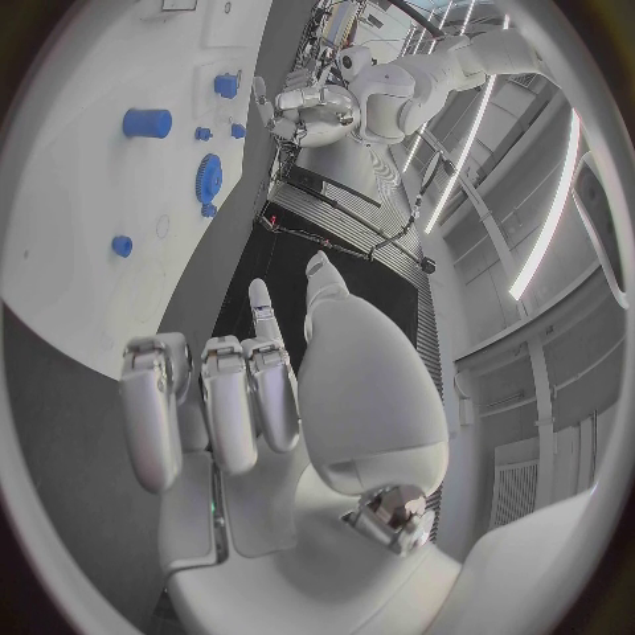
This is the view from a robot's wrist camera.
the point at (445, 361) rearward offset from the point at (245, 155): 126.5 cm
the point at (296, 224) distance to camera: 104.8 cm
deeper of the point at (254, 255) and the point at (192, 281): the point at (254, 255)
range offset the point at (394, 152) behind the point at (445, 388): 185.1 cm
